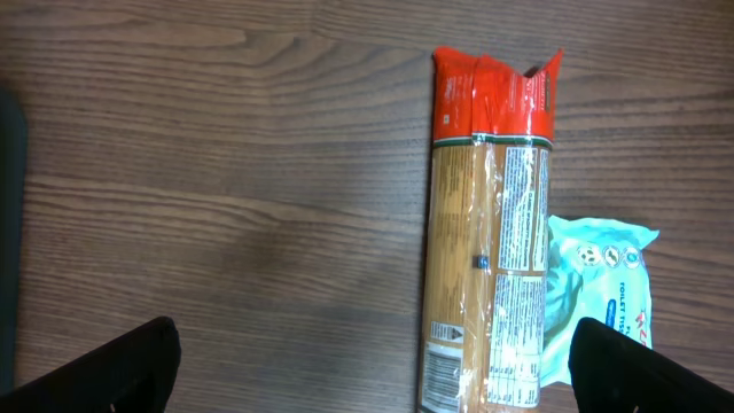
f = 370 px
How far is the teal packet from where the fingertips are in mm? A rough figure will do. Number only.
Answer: 211
